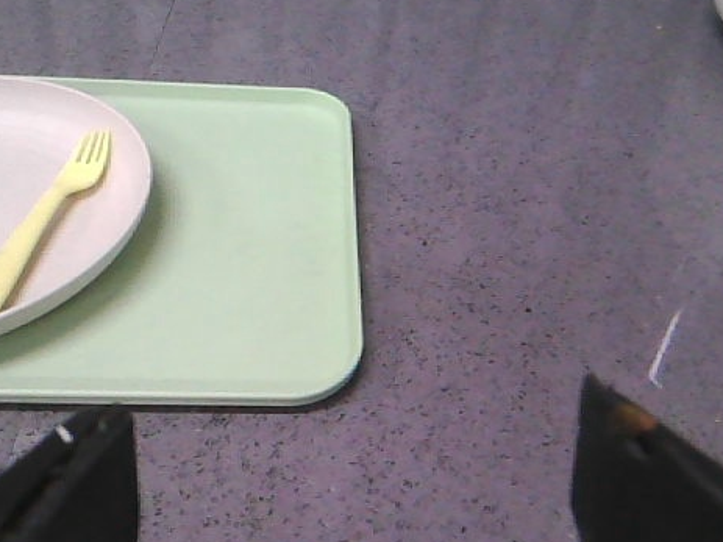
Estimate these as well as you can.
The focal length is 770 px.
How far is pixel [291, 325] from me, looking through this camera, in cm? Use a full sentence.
Looking through the camera, pixel [291, 325] is about 37.3 centimetres away.
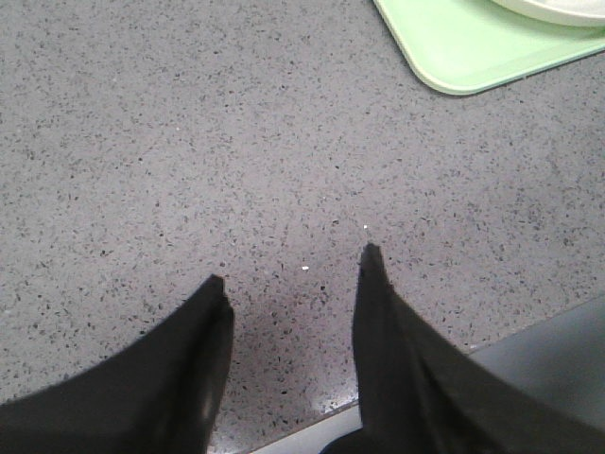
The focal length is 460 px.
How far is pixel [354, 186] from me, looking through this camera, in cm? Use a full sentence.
Looking through the camera, pixel [354, 186] is about 29.6 centimetres away.
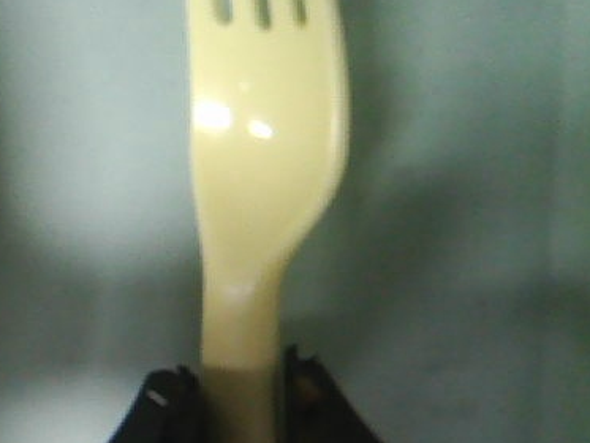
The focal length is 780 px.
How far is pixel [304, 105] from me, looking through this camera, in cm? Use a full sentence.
Looking through the camera, pixel [304, 105] is about 11.0 centimetres away.
